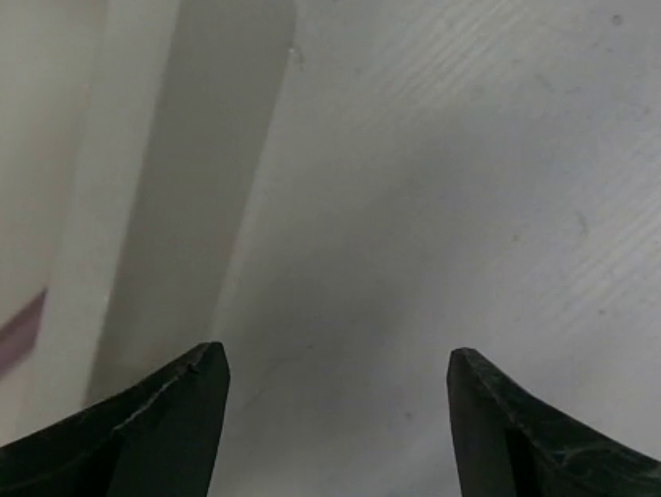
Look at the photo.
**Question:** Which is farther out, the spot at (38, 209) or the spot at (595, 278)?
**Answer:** spot at (38, 209)

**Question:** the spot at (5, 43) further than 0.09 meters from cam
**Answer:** yes

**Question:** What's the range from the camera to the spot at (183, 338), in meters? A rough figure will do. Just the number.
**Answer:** 0.18

